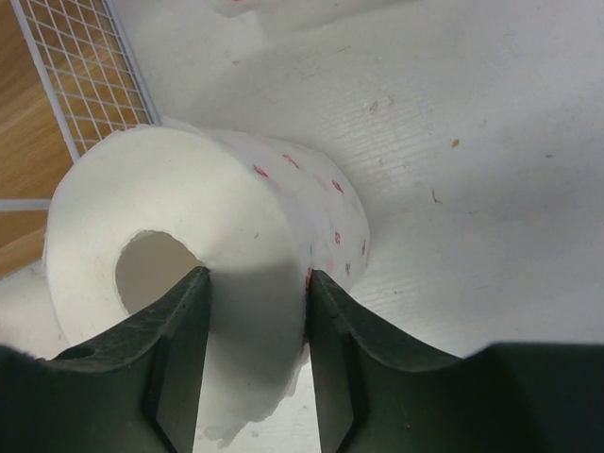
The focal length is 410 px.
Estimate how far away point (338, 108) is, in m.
0.23
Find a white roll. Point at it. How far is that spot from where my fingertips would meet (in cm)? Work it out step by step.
Where the fingertips would meet: pixel (257, 276), depth ≈ 14.9 cm
White roll: pixel (176, 200), depth ≈ 13.6 cm
Forward = object depth - fingertip depth = 13.6 - 14.9 = -1.3 cm
Right of the fingertips ≈ -2.7 cm
Down from the fingertips ≈ -2.7 cm
Straight-line distance = √(forward² + right² + down²) = √((-1.3)² + (-2.7)² + (-2.7)²) = 4.0 cm
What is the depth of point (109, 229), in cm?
14.9
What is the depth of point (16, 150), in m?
0.30
